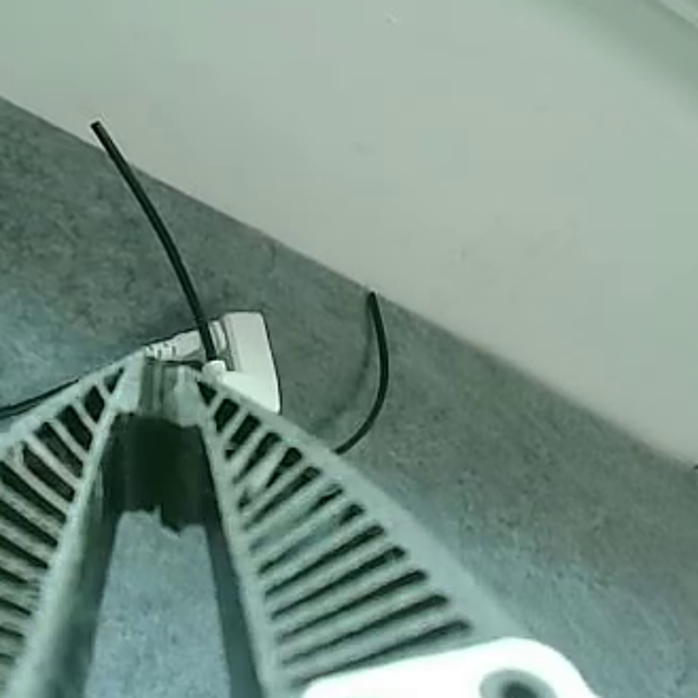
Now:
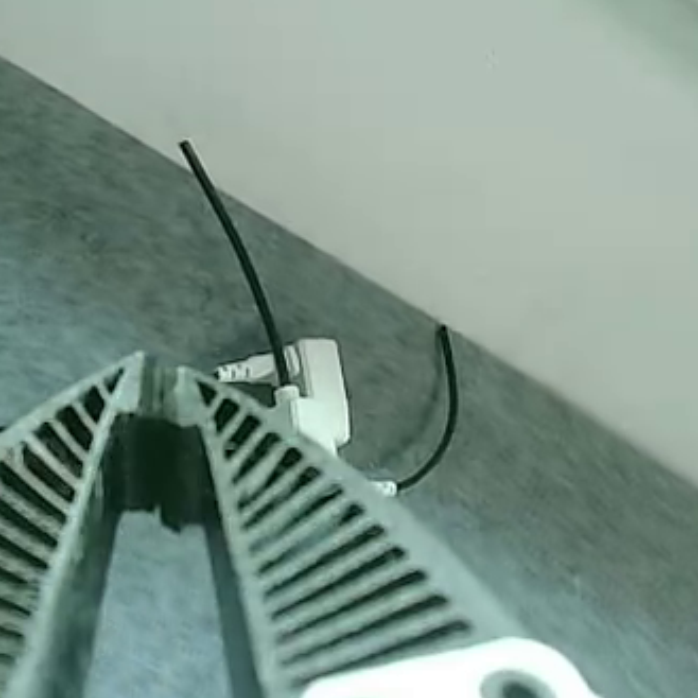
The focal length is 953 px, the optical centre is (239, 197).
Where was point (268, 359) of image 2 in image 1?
[194, 336]
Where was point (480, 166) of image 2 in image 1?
[393, 129]
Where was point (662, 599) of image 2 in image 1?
[599, 544]
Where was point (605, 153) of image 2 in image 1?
[512, 109]
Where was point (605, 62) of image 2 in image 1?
[504, 17]
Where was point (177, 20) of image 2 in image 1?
out of view
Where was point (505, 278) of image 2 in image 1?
[427, 240]
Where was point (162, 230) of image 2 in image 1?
[81, 214]
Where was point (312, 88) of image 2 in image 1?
[221, 60]
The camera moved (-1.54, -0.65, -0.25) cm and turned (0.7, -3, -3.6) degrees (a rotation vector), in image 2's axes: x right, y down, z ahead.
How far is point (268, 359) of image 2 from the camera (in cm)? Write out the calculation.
In image 1: (194, 336)
Lens distortion: small
Without the rotation = (194, 336) rotated by (-0.7, 3, 3.6) degrees = (235, 346)
Shift in x = 235 - 268 = -33 px
Pixels from centre = 235 - 239 = -4 px
Depth = (focal length × move right - pixels from centre × move ahead) / shift = (953 × (-1.54) - (-4) × (-0.25)) / (-33) = (-1467.62 - 1) / (-33) = -1468.62 / (-33) = 44.5 cm
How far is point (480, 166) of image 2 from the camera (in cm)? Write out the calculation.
In image 1: (393, 129)
Lens distortion: small
Without the rotation = (393, 129) rotated by (-0.7, 3, 3.6) degrees = (448, 152)
Shift in x = 448 - 480 = -32 px
Pixels from centre = 448 - 239 = 209 px
Depth = (focal length × move right - pixels from centre × move ahead) / shift = (953 × (-1.54) - 209 × (-0.25)) / (-32) = (-1467.62 - (-52.25)) / (-32) = -1415.37 / (-32) = 44.2 cm
